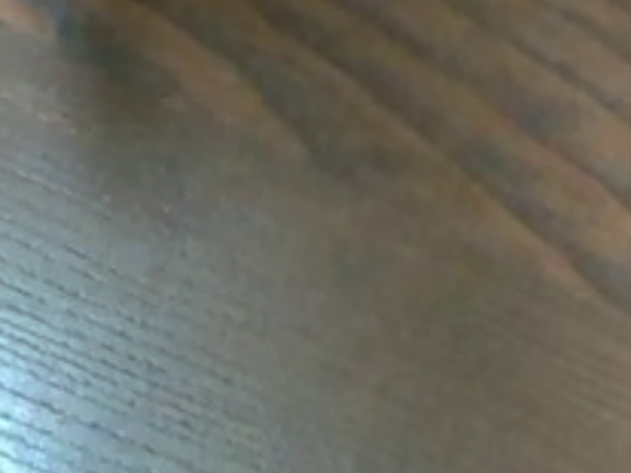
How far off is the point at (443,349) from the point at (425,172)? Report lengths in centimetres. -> 4.1 centimetres
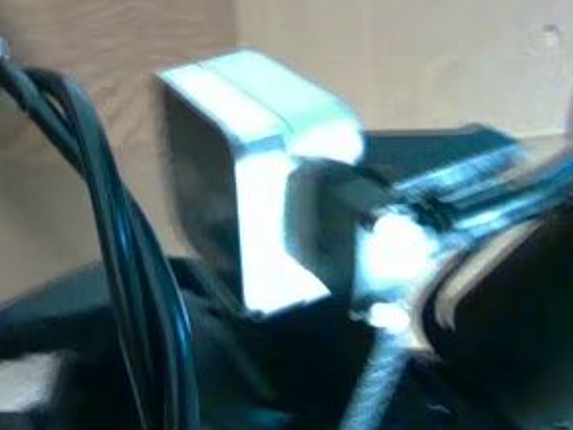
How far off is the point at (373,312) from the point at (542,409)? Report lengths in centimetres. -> 6.4 centimetres
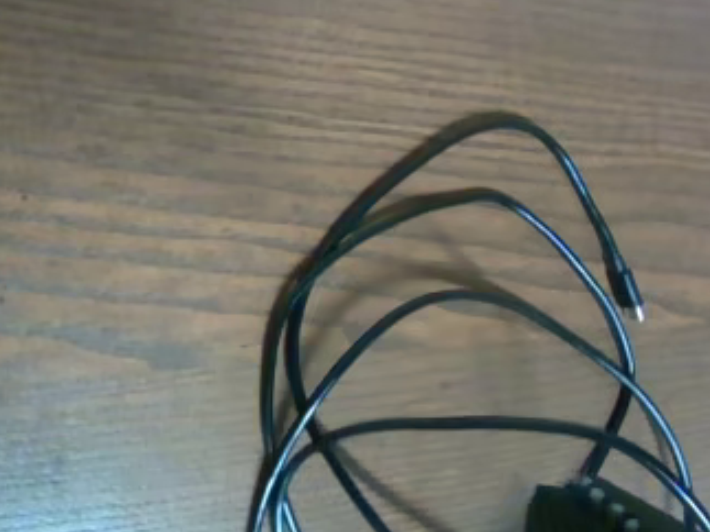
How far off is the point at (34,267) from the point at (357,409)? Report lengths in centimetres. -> 13.7 centimetres
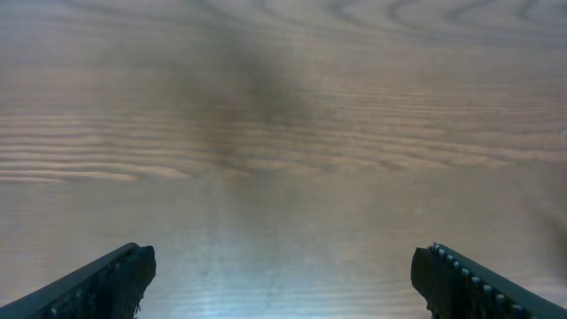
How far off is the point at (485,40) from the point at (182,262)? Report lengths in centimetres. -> 54.6 centimetres
